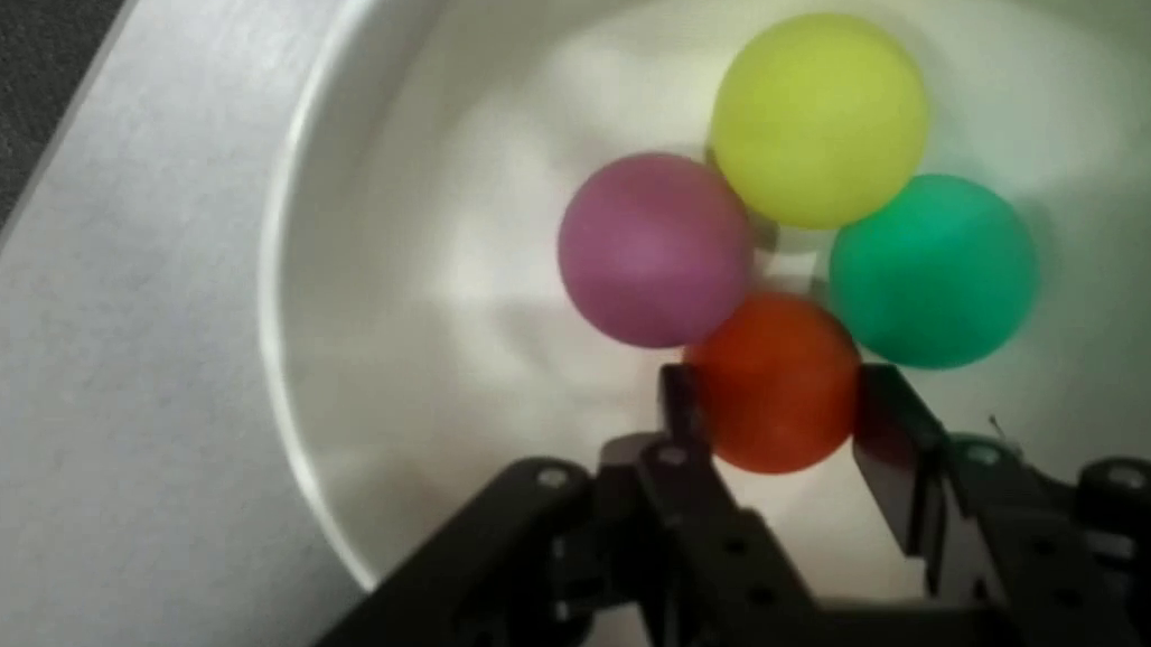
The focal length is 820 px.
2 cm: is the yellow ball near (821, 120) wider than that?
Yes.
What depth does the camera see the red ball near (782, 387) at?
About 16.3 cm.
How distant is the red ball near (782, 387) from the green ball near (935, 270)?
About 3.7 cm.
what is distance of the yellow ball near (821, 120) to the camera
About 14.7 cm.
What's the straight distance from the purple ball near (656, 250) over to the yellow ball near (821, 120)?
About 3.8 cm.
